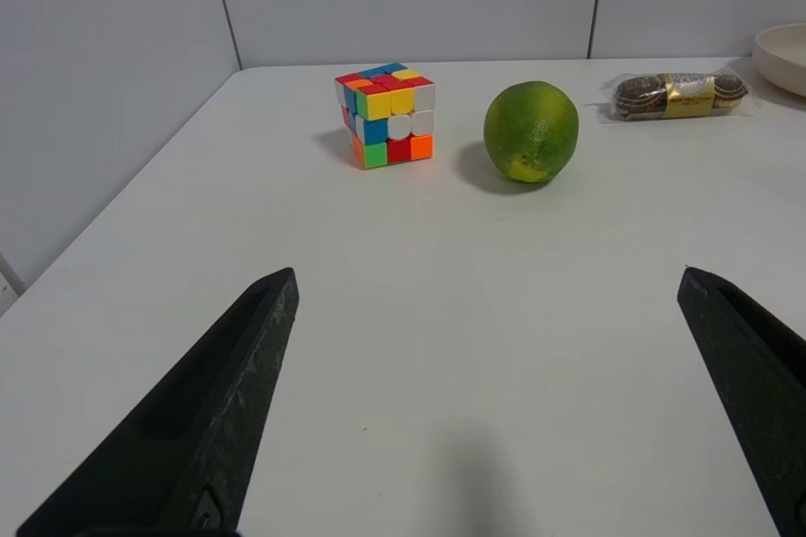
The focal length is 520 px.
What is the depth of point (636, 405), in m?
0.228
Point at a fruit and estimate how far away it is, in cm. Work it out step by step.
Location: (530, 129)
Opposite edges: (531, 81), (531, 184)
Size in pixels = 184 - 81 = 103 px
Physical size ≈ 6.7 cm
Distance from the camera = focal length × physical size / size in pixels = 520 × 6.7 / 103 = 33.8 cm
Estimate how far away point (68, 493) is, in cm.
6.5
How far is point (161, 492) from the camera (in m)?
0.065
